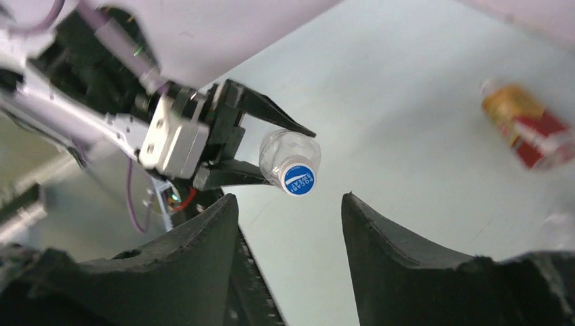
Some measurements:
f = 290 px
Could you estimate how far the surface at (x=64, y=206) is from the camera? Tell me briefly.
70.6 cm, roughly.
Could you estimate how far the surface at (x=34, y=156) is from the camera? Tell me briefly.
Roughly 74.2 cm from the viewpoint.
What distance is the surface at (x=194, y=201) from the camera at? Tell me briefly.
59.9 cm from the camera.
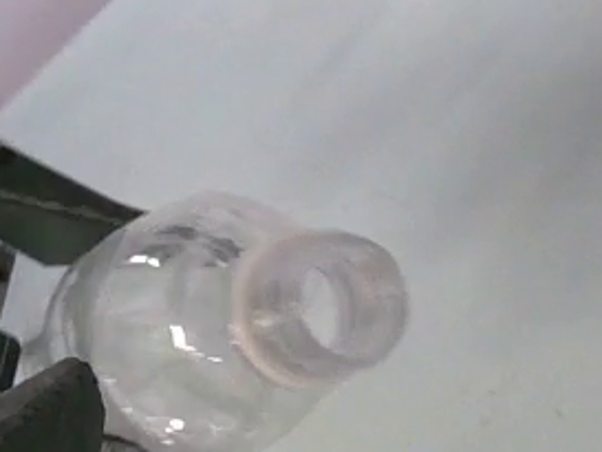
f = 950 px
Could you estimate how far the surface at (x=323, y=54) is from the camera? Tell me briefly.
69.8 cm, roughly.
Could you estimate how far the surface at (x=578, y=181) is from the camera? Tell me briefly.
Roughly 54.5 cm from the viewpoint.
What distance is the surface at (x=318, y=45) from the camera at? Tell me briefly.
70.7 cm from the camera.
